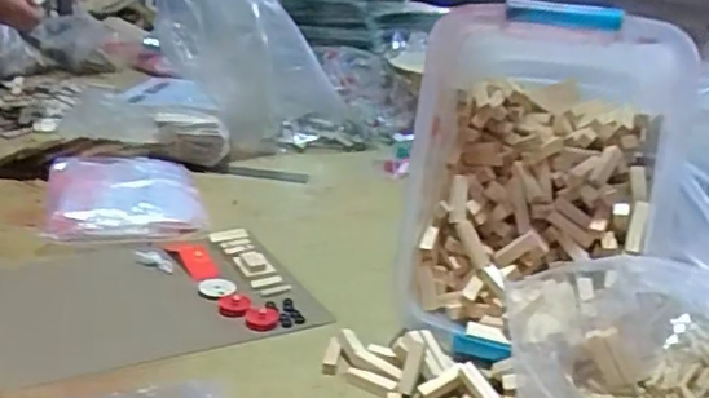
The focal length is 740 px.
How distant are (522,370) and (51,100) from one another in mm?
1057

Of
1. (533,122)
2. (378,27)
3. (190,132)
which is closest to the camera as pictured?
(533,122)

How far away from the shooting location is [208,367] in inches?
23.47

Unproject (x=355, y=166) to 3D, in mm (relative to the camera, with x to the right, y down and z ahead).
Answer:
(1, -54, 1219)

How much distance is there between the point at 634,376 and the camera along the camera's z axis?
56.3 centimetres

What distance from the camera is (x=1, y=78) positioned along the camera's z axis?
1359mm

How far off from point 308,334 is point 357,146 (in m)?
0.683

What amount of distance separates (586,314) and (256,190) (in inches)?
22.29

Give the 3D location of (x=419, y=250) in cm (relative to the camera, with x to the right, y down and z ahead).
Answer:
(5.7, 4.5, 64.9)

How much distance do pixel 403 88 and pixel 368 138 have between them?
0.108m

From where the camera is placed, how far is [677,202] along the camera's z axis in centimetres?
58.7

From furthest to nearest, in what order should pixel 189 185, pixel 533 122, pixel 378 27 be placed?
pixel 378 27 → pixel 189 185 → pixel 533 122

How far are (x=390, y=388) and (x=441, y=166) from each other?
226 mm

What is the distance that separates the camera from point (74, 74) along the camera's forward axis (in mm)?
1479

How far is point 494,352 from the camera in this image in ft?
1.938

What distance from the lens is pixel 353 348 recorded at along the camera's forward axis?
24.47 inches

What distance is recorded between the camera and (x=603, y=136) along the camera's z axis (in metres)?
0.683

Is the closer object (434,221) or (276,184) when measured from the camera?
(434,221)

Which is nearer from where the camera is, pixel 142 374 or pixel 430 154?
pixel 142 374

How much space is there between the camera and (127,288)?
0.707 m

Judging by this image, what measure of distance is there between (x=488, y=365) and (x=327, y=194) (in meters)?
0.507

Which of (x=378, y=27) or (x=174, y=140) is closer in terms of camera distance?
(x=174, y=140)

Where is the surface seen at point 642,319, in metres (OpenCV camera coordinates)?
(0.215, 0.090, 0.553)
